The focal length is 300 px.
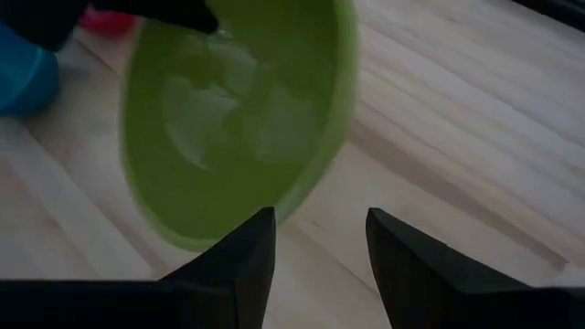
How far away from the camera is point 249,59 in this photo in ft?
0.753

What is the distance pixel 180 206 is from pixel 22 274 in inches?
12.08

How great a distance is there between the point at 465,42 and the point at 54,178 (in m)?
0.561

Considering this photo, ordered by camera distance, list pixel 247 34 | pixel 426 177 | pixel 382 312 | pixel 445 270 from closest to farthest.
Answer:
pixel 445 270 → pixel 247 34 → pixel 382 312 → pixel 426 177

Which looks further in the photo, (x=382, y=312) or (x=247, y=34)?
(x=382, y=312)

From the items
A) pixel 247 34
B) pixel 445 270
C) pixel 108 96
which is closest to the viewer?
pixel 445 270

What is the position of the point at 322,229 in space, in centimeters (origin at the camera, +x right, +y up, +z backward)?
(3.2, -7.0, -32.6)

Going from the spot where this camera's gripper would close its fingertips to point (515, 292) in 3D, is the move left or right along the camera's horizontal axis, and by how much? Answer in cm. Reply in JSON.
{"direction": "right", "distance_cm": 2.3}

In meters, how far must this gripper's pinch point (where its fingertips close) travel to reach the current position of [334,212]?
0.226

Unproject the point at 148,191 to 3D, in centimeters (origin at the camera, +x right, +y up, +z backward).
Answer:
(-10.5, -1.9, -21.7)

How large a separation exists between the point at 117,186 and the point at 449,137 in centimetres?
40.7

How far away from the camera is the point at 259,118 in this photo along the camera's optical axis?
0.732 feet

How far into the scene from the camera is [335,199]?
33.4 centimetres

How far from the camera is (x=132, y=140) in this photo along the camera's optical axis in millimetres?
232

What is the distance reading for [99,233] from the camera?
14.21 inches

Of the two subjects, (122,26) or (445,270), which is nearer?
(445,270)

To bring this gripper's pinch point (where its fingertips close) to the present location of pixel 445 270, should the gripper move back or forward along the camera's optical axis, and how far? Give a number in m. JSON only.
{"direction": "back", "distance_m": 0.047}

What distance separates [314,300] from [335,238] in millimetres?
67

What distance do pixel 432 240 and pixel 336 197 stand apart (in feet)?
0.845

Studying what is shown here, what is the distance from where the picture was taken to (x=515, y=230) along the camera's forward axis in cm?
30.0

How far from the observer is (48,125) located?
41.9cm

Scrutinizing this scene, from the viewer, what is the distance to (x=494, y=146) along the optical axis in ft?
1.073

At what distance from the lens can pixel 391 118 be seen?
353 millimetres

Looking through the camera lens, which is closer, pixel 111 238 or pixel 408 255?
pixel 408 255

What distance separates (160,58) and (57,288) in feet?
0.794

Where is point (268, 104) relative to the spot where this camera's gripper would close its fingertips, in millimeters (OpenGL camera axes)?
(-29, 64, -112)

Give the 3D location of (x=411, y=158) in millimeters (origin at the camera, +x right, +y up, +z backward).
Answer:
(134, 8, -336)
